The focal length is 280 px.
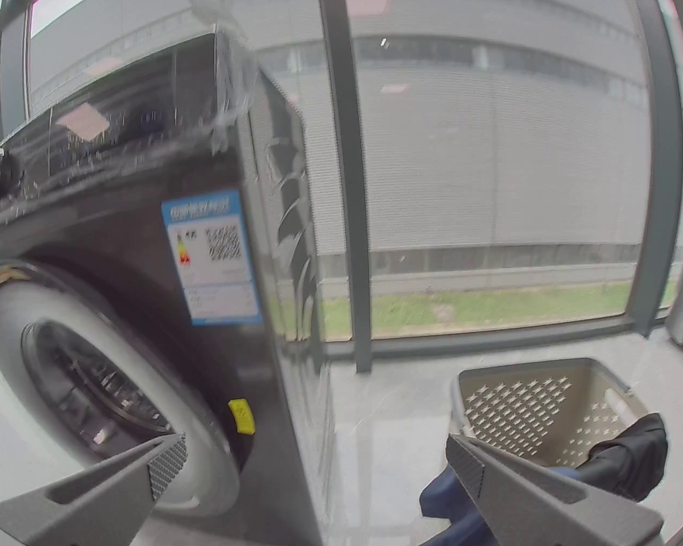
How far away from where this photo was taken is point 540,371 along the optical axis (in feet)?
1.665

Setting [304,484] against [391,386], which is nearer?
[304,484]

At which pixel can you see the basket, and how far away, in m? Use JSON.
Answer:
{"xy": [546, 401], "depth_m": 0.530}

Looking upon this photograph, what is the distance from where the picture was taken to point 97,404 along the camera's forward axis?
38.0 centimetres

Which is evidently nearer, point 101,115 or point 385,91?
point 101,115

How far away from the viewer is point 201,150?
173 mm

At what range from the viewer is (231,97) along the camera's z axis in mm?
170

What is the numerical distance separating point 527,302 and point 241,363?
1269mm

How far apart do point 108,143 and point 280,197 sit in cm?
16.6

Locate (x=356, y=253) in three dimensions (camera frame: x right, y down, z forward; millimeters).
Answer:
(47, -61, 870)

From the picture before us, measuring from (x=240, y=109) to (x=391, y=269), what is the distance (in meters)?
0.933

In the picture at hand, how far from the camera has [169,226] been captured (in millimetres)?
196

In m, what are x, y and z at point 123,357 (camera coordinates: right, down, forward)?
(-0.200, 0.076, 0.205)

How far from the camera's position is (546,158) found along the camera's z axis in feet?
3.025

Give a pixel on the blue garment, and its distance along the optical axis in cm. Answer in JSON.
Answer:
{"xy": [454, 530], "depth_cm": 30.0}

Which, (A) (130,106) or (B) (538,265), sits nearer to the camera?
(A) (130,106)

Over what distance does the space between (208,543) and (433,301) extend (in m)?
1.085

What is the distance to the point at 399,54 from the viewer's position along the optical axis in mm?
809

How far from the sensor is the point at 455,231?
1018 millimetres
